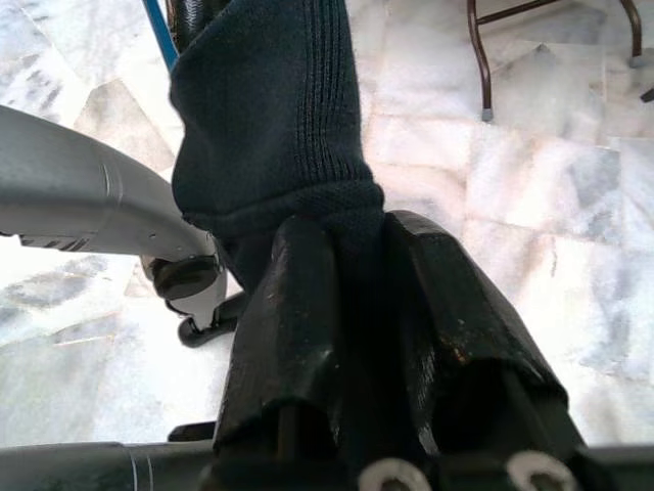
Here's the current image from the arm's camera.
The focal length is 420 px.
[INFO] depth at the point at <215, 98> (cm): 10.1
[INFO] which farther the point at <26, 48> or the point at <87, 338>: point at <26, 48>
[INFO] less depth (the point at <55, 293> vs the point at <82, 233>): point at <82, 233>
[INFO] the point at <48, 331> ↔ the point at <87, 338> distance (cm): 8.6
